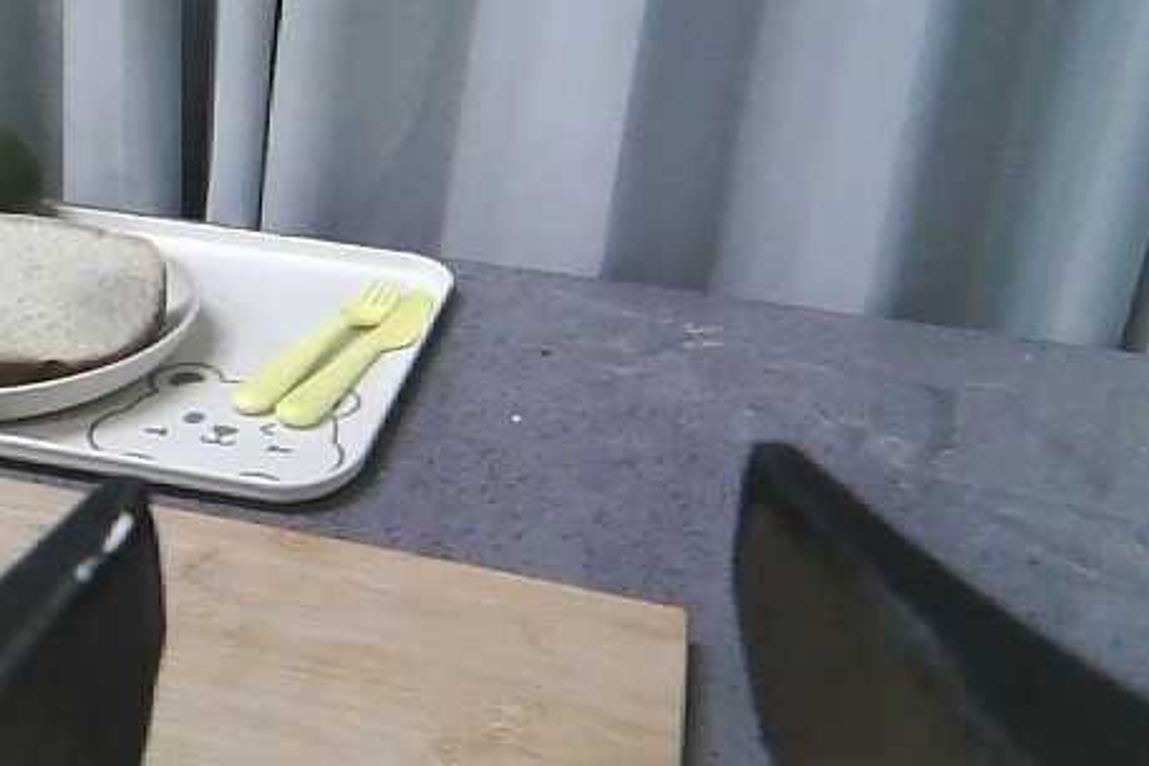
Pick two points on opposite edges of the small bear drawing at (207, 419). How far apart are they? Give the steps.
Real span ≈ 10.5 cm
Opposite edges: (127, 403), (342, 446)
Span in pixels = √((342 − 127)² + (446 − 403)²) = 219 px
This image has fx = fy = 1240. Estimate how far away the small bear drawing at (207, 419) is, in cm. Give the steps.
Distance from the camera = focal length × real span ÷ span in pixels = 1240 × 10.5 ÷ 219 = 59.5 cm
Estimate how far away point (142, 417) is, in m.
0.570
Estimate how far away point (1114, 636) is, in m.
0.469
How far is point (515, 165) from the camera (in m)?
0.788
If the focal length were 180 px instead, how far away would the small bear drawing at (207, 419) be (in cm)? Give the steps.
Distance from the camera = focal length × real span ÷ span in pixels = 180 × 10.5 ÷ 219 = 8.6 cm
